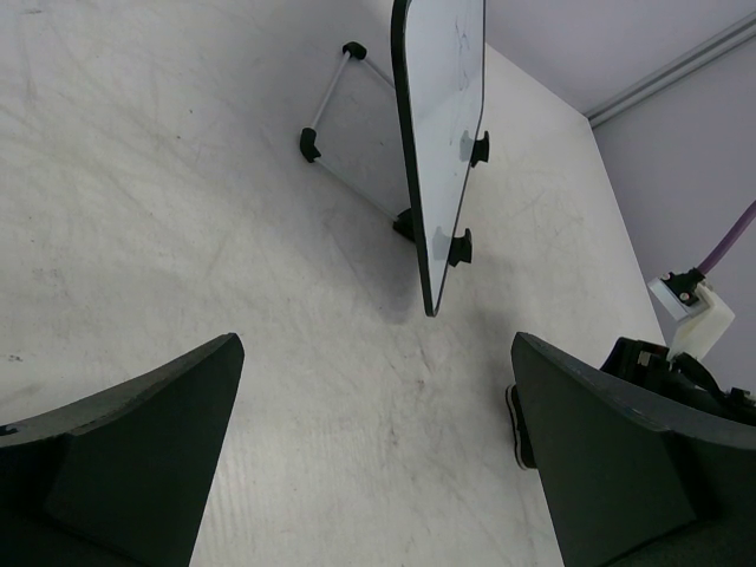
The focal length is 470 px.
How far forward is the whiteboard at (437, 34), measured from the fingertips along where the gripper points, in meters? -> 0.188m
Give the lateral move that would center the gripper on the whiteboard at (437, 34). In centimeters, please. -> 3.2cm to the right
